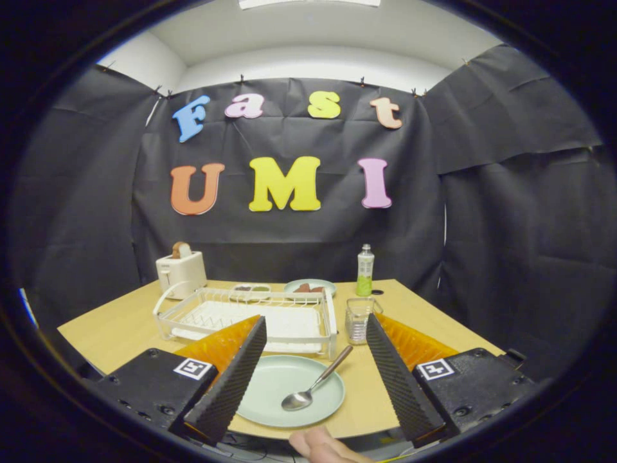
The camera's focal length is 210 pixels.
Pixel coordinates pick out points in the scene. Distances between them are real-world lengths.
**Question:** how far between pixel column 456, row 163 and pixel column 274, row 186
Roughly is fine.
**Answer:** 97 centimeters

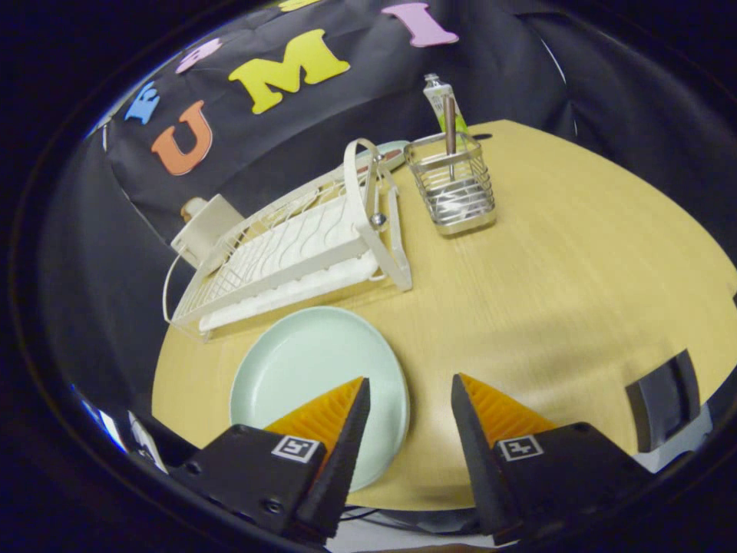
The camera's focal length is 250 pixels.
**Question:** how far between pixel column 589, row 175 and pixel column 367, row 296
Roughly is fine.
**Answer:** 36 centimeters

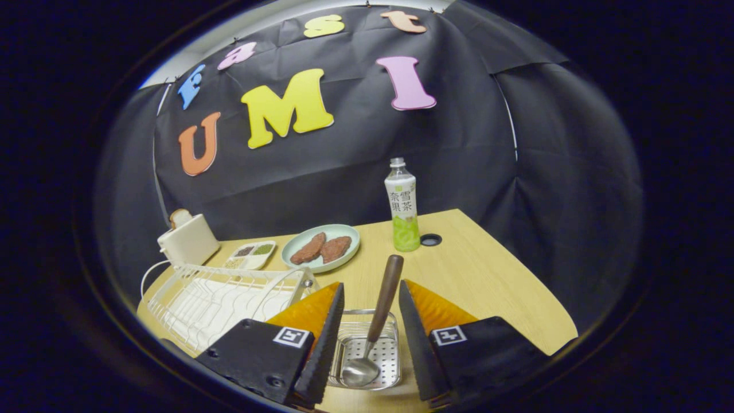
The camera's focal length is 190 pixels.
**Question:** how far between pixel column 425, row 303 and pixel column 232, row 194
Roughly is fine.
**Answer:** 80 centimeters

